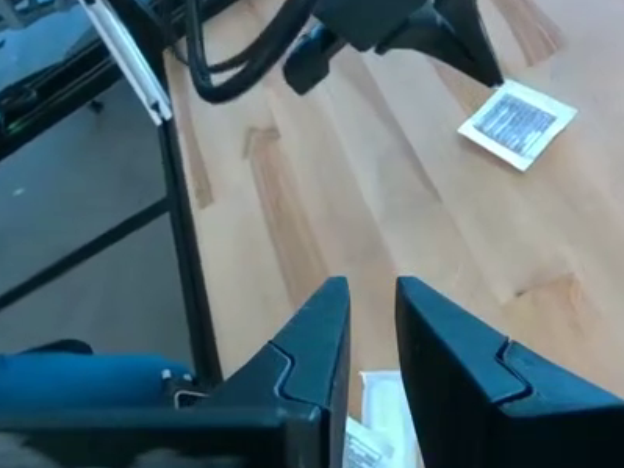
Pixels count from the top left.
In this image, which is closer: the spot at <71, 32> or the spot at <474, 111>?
the spot at <474, 111>
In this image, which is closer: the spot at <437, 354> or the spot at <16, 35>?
the spot at <437, 354>
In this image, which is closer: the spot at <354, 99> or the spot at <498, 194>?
the spot at <498, 194>
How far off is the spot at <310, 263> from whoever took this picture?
35.9 cm
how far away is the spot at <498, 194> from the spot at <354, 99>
14.9 cm
